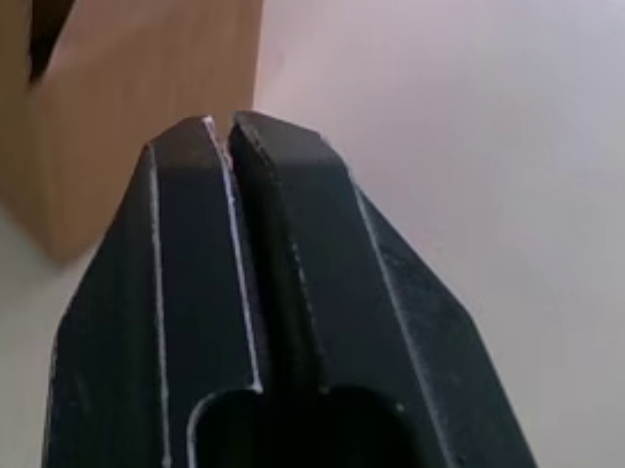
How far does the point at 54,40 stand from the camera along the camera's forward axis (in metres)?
0.169

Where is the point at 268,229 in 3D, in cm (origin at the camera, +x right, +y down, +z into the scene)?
(-0.4, 0.0, 7.3)

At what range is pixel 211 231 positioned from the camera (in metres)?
0.071

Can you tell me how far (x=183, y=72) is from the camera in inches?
7.51

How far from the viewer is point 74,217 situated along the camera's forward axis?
197 mm

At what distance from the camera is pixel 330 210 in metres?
0.073

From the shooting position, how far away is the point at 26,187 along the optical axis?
7.56 inches

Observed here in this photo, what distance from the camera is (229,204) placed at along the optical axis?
7.5 cm

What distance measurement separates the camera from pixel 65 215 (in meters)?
0.194

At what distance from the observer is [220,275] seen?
6.8cm
